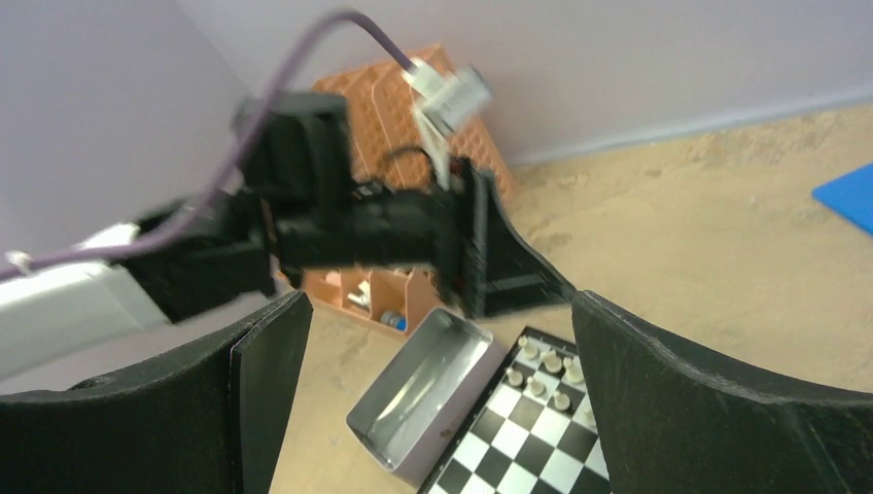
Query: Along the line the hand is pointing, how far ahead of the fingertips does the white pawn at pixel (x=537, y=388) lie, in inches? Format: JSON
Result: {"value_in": 4.2}
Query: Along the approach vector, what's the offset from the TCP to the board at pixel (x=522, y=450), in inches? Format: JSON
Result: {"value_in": 1.7}
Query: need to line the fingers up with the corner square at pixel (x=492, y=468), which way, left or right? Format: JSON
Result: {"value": "right"}
